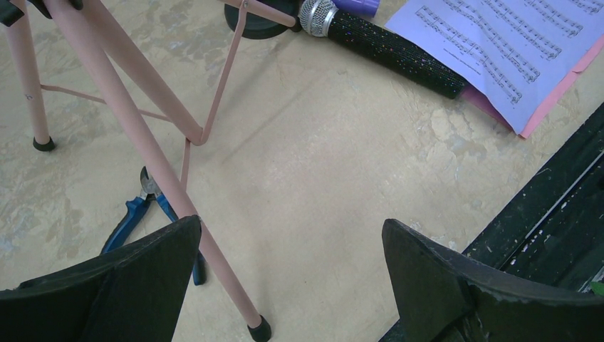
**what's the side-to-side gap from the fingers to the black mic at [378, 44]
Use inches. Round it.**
That's 4 inches right.

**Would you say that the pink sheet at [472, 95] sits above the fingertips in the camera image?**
Yes.

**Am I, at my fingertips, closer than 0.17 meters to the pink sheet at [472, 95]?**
no

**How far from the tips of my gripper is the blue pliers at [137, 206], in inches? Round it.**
11 inches.

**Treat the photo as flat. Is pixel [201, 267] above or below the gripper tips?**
In the photo, pixel [201, 267] is below the gripper tips.

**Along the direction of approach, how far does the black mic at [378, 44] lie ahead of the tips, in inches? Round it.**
12 inches forward.

